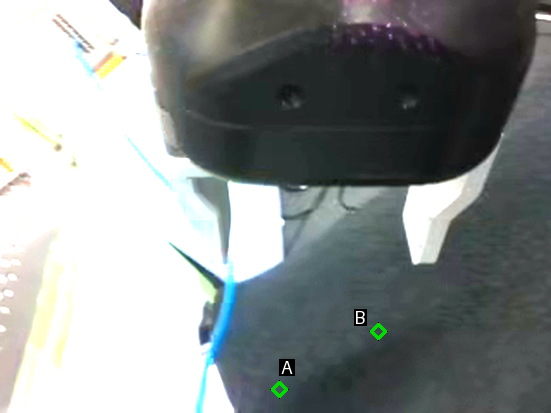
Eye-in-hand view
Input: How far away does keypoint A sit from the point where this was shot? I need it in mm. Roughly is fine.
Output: Along the camera's viewing axis, keypoint A is 733 mm out.
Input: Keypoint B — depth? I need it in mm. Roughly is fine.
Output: Keypoint B sits 721 mm from the camera.
